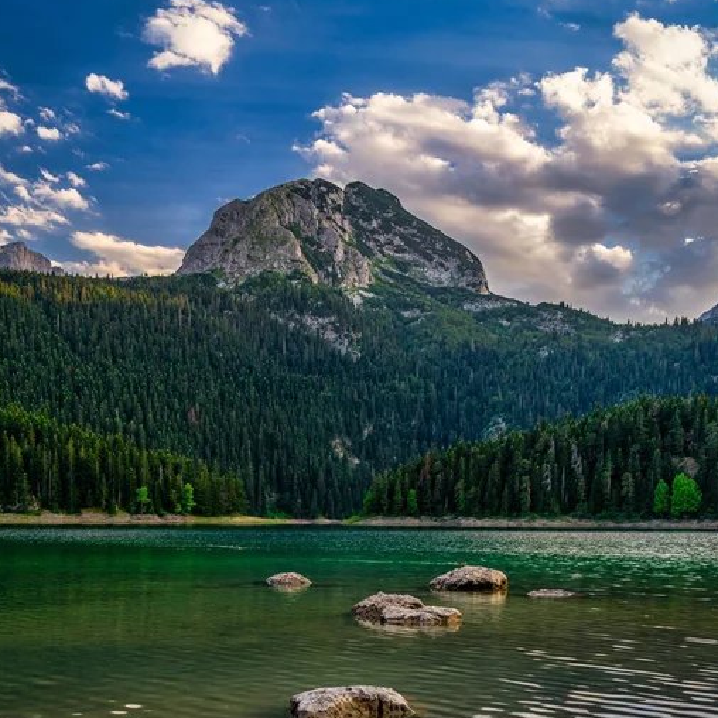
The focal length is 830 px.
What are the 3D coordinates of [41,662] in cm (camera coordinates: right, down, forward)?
(-1190, 1140, 3143)

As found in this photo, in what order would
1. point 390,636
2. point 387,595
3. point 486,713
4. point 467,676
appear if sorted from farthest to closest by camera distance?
point 387,595, point 390,636, point 467,676, point 486,713

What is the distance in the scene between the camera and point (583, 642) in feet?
116

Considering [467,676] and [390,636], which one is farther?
[390,636]

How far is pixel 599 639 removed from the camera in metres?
36.3

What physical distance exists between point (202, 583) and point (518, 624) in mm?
30230

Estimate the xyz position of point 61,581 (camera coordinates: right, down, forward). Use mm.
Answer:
(-22090, 16573, 62200)

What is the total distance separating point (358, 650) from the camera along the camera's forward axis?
3379 centimetres

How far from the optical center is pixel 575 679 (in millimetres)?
28108

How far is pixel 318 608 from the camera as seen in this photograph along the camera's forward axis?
47717 mm

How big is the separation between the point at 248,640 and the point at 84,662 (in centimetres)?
741

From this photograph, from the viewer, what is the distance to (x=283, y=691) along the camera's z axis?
26444mm

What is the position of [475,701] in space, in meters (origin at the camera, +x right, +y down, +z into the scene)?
(3.50, 10.29, 24.94)

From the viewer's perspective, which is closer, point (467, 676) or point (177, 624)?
point (467, 676)

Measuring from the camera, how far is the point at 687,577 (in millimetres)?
68762

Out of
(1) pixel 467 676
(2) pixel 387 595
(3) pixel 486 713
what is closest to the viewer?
(3) pixel 486 713

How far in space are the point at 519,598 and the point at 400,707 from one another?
3149cm

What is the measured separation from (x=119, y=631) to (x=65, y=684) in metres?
11.8

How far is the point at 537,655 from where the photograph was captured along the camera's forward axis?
32704 mm

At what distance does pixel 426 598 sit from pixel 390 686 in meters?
27.3

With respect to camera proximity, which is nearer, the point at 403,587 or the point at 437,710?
the point at 437,710

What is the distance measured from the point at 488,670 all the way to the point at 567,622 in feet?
43.6

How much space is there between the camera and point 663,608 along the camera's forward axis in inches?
1880
